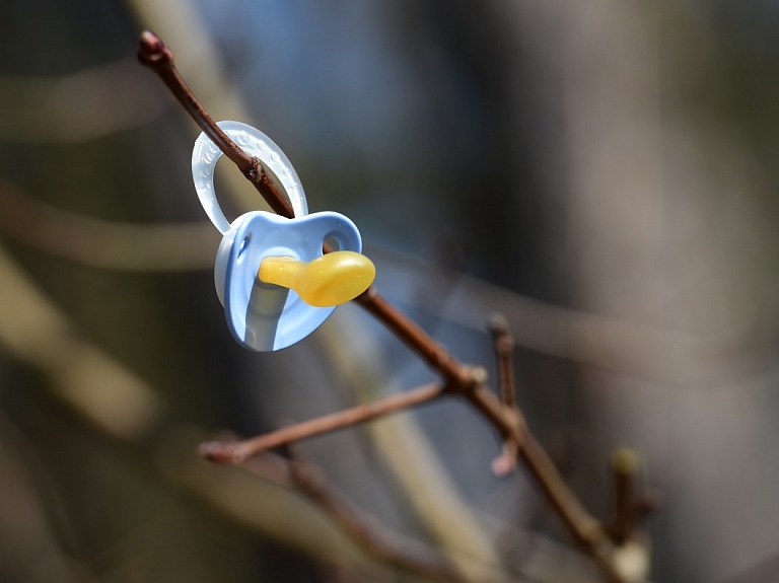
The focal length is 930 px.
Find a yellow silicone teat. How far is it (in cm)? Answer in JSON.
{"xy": [322, 277], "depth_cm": 22.1}
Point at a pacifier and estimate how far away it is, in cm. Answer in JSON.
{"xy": [277, 253], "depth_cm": 24.5}
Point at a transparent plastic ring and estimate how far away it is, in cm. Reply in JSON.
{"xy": [251, 147], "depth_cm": 25.1}
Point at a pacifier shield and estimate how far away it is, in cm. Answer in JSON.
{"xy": [272, 301], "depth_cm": 25.2}
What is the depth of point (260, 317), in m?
0.25
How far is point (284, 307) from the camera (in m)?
0.26
